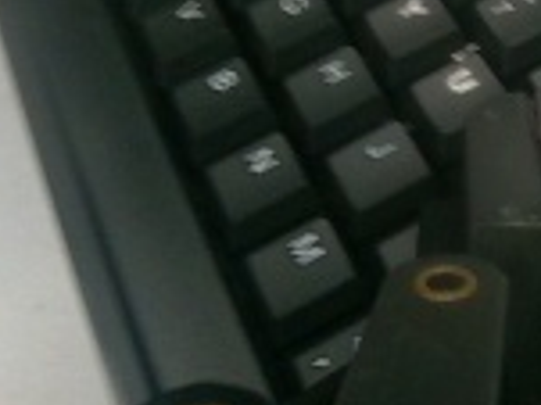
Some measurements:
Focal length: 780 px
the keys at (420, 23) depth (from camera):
142mm
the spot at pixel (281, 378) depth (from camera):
129mm
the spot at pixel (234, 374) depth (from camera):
127mm
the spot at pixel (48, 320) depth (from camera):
161mm
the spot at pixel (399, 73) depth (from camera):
140mm
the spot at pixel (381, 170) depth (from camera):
132mm
